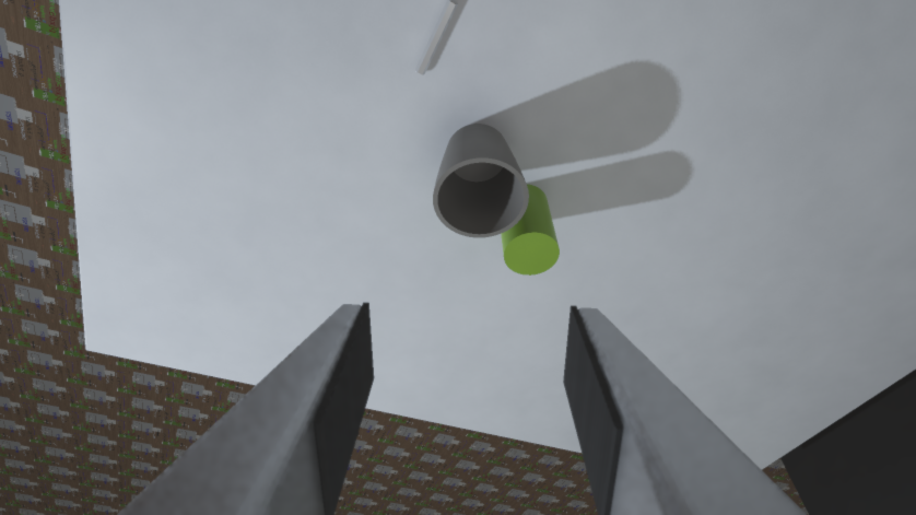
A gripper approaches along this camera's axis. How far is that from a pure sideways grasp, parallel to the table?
49°
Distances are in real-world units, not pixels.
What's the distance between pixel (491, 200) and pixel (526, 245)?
3.4 centimeters
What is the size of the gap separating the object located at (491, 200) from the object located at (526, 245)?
0.8 centimeters
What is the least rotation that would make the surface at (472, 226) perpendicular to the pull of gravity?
84°
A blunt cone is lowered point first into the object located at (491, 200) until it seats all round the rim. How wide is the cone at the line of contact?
4.5 centimeters
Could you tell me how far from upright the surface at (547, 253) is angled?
90°
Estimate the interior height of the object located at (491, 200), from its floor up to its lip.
4.4 centimeters
